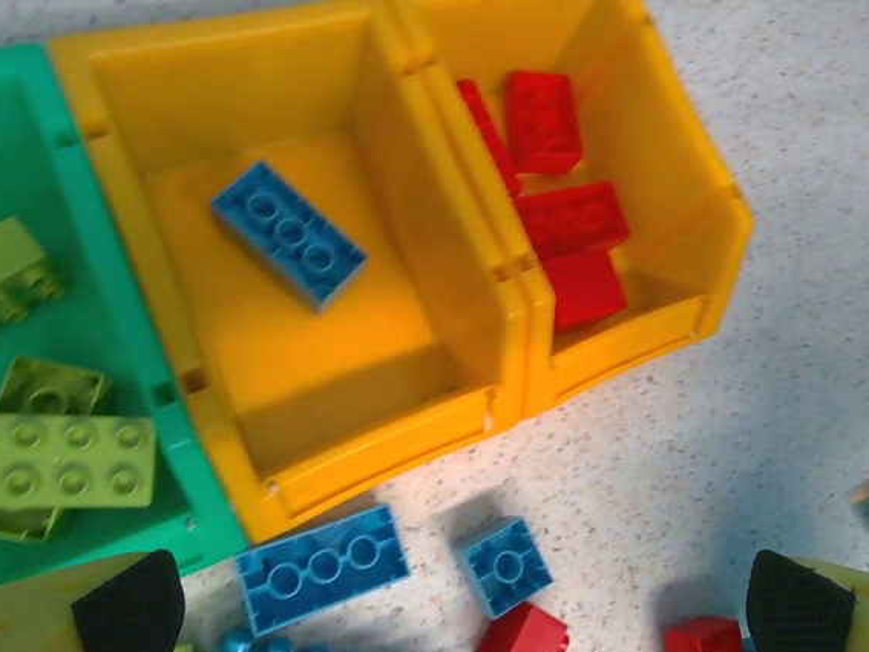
If the blue lego near (503, 563) slid steadily leftward across the picture while the lime green lego near (29, 461) stayed put, would their side-to-side gap shrink at first? Yes
Suppose the blue lego near (503, 563) and the lime green lego near (29, 461) swapped spots. In the image, which side of the blue lego near (503, 563) would the lime green lego near (29, 461) then be on: left or right? Right
